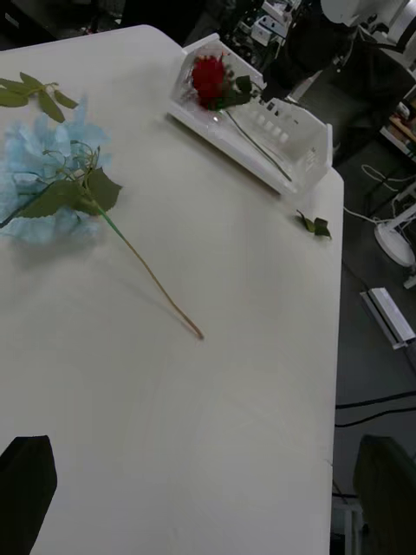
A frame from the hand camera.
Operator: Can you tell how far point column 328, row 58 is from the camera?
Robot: Close to 55.7 cm.
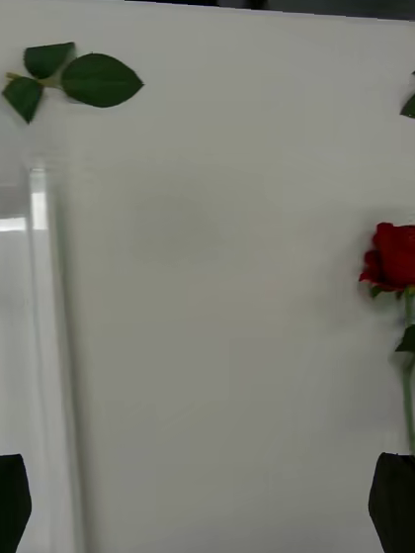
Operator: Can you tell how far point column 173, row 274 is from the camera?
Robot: Close to 33.8 cm.
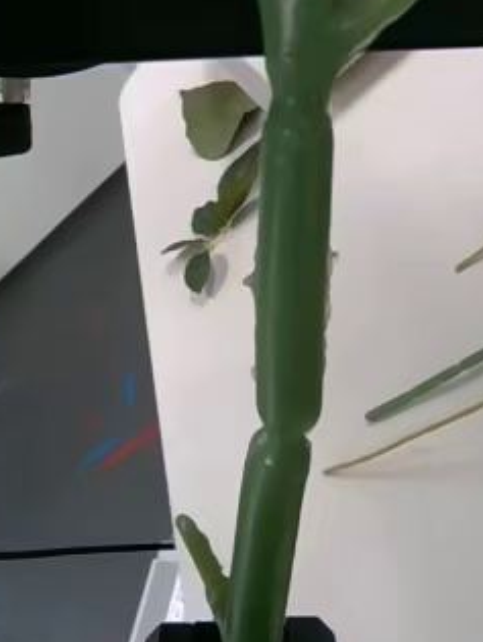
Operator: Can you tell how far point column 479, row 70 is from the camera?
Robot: Close to 53.6 cm.
